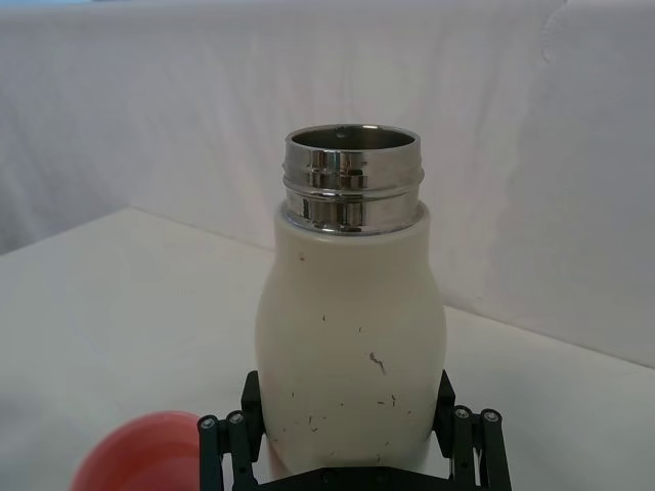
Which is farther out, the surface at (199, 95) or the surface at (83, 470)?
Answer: The surface at (199, 95)
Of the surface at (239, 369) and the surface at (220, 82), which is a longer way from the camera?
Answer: The surface at (220, 82)
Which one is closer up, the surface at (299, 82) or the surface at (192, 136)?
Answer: The surface at (299, 82)
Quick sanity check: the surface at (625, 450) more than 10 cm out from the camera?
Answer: Yes
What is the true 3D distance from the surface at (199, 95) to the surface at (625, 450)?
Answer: Approx. 54.2 cm
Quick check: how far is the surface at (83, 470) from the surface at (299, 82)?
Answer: Approx. 36.5 cm
